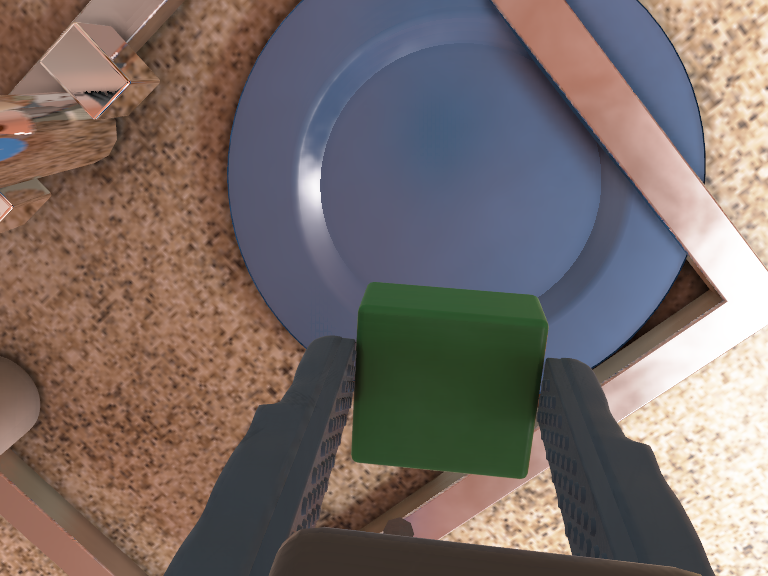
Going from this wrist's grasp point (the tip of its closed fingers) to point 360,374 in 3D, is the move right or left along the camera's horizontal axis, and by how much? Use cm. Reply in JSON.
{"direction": "left", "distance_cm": 2.1}

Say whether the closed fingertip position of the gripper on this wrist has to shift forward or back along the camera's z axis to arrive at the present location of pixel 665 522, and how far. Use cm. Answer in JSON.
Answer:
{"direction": "back", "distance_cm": 6.4}

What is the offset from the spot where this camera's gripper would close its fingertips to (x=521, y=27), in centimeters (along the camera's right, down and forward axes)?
(5.9, -16.3, 19.6)

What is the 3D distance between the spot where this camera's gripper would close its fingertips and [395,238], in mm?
261

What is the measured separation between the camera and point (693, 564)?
0.10 meters

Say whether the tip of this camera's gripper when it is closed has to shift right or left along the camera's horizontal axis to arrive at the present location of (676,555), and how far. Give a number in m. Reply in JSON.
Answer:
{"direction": "right", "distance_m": 0.026}

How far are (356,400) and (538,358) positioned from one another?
0.05m

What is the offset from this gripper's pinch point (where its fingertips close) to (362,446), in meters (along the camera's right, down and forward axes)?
(-0.021, 0.018, 0.006)

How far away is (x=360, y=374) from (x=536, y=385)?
43mm

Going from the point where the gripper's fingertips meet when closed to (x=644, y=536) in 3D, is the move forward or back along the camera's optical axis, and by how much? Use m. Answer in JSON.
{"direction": "back", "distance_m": 0.068}

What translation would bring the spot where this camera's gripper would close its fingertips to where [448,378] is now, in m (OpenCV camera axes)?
(0.000, 0.000, -0.002)

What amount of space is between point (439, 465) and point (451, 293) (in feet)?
0.14

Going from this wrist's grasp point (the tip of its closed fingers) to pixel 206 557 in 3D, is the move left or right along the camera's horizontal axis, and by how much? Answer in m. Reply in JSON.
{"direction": "left", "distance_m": 0.039}

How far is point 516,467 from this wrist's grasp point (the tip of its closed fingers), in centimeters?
3.0

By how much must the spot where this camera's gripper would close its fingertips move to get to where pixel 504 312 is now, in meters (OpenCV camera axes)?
(0.014, -0.016, -0.004)

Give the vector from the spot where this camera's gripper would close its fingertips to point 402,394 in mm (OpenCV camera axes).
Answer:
(-11, 4, 0)

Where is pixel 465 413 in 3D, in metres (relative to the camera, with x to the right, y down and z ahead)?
(0.020, 0.031, 0.167)

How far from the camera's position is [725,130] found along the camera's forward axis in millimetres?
390

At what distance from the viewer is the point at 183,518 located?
0.51 meters

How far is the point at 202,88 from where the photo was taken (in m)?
0.41
